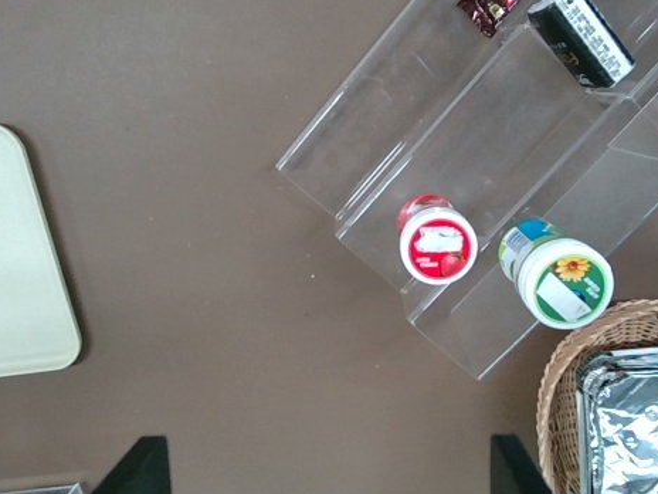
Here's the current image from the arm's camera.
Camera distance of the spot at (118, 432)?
64.4 centimeters.
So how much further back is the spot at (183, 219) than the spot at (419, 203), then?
12.7 centimeters.
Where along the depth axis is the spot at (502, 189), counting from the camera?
53.8 centimeters.
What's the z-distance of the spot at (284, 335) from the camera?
59.9 centimeters.
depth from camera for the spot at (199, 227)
57.3 centimeters.
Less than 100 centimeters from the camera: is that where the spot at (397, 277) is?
Yes.
